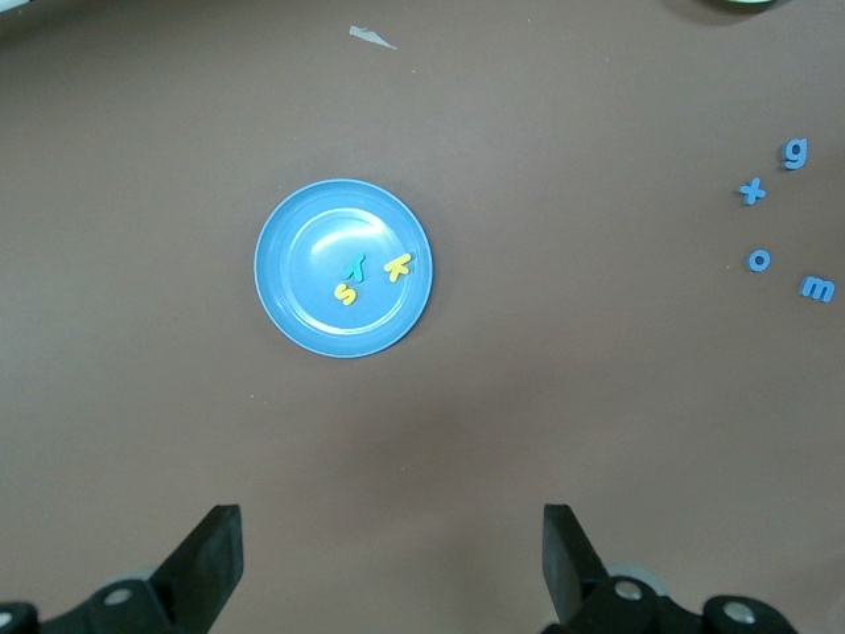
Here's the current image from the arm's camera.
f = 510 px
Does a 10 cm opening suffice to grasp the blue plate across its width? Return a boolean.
false
